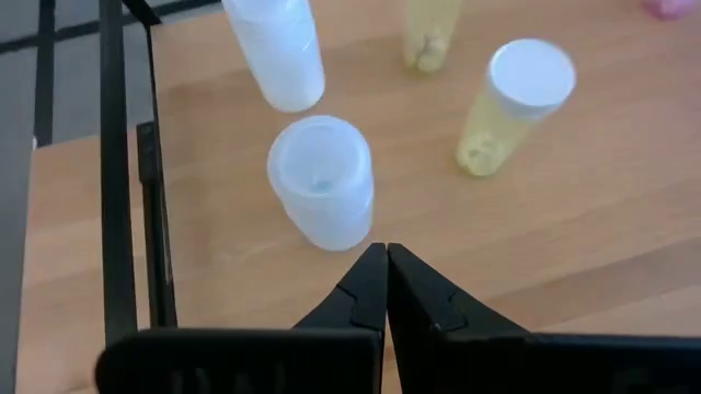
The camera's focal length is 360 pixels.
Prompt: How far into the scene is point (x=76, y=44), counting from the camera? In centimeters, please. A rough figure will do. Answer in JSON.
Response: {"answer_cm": 150}

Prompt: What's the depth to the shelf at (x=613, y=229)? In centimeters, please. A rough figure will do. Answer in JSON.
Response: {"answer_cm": 16}

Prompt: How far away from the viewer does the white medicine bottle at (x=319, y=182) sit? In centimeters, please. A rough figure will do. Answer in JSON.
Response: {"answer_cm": 11}

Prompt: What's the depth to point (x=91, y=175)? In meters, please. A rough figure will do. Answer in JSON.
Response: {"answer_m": 0.34}

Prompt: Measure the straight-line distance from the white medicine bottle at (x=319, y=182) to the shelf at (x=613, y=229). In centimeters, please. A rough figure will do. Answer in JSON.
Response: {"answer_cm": 14}

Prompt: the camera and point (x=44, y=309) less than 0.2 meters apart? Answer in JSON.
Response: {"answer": false}

